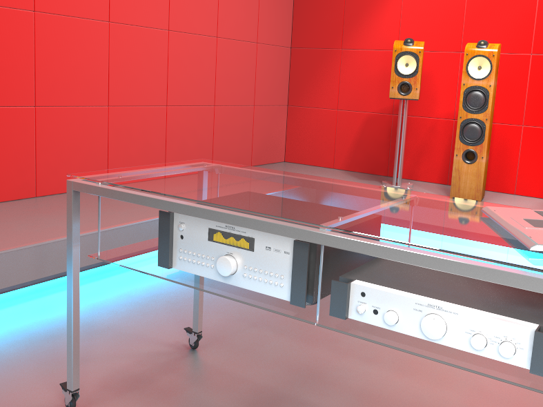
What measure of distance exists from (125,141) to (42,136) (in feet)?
1.98

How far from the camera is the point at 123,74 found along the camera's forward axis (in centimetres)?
380

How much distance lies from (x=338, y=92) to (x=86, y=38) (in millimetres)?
2233

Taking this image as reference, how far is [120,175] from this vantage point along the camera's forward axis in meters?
1.67

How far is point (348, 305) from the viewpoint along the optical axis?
1.25 metres

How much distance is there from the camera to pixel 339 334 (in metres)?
2.41

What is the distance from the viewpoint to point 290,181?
1.72 m

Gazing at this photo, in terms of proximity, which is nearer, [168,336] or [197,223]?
[197,223]

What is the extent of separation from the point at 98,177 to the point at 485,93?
9.71 feet

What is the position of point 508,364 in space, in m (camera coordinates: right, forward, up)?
(0.44, 1.12, -0.30)

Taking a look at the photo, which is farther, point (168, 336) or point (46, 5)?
point (46, 5)

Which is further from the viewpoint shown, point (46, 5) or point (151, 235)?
point (46, 5)

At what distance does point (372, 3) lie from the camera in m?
4.78

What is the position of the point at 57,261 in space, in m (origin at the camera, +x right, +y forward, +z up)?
(-0.91, 2.65, -0.24)

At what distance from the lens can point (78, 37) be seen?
11.4 feet

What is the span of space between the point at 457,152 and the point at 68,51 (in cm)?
249

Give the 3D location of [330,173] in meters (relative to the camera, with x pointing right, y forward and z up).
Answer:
(0.48, 4.92, 0.24)

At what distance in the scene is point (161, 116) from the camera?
4.13m

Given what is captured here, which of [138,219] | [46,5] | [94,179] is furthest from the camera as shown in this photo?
[46,5]

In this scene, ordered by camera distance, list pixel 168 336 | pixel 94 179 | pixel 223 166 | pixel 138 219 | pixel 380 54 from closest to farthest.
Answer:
1. pixel 94 179
2. pixel 223 166
3. pixel 168 336
4. pixel 138 219
5. pixel 380 54

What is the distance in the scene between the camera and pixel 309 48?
16.9 ft

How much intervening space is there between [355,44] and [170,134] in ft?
5.72

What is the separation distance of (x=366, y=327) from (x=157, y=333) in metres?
1.27
